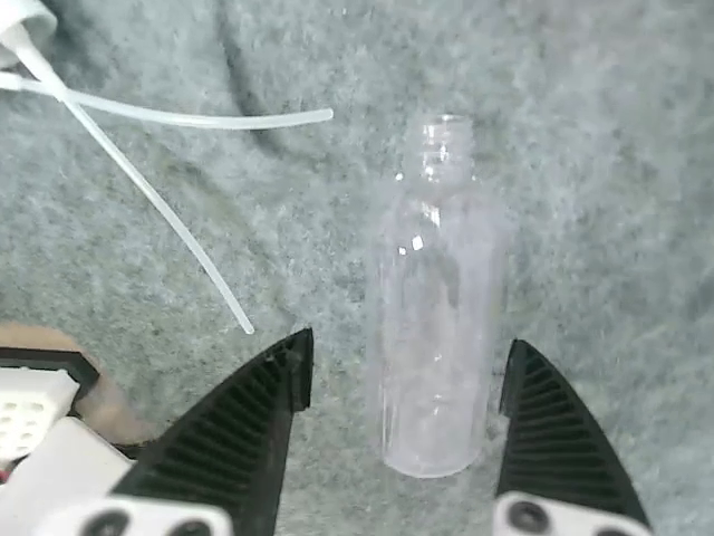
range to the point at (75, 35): 15.0 cm
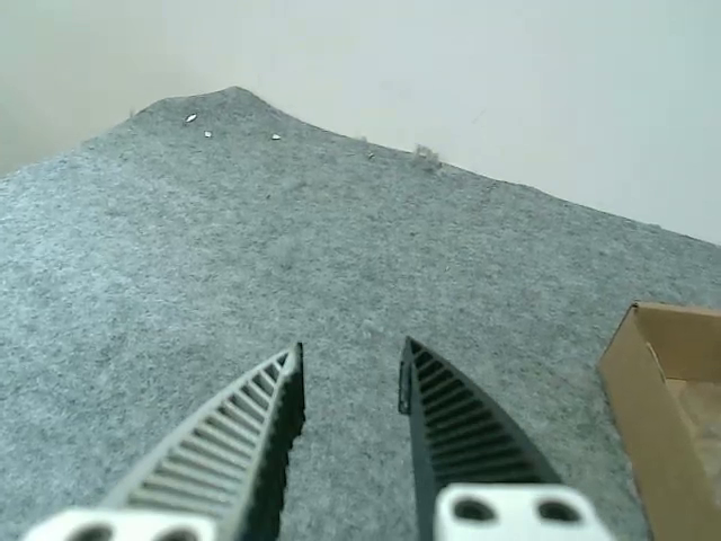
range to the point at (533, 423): 23.9 cm
